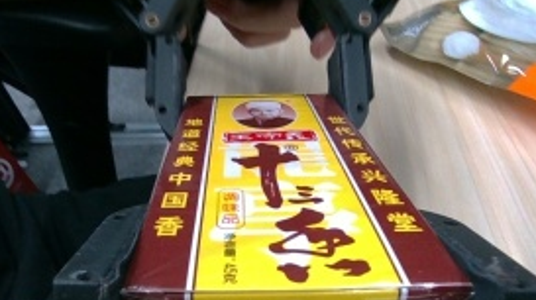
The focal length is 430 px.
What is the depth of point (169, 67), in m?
0.157
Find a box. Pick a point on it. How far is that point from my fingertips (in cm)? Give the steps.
Where the fingertips would meet: pixel (271, 228), depth ≈ 11.2 cm
Box: pixel (297, 283), depth ≈ 6.8 cm
Forward = object depth - fingertip depth = 6.8 - 11.2 = -4.4 cm
Right of the fingertips ≈ 0.1 cm
Down from the fingertips ≈ 0.6 cm
Distance = √(forward² + right² + down²) = √((-4.4)² + 0.1² + 0.6²) = 4.4 cm
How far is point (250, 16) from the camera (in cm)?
21.8
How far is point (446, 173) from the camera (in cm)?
24.8
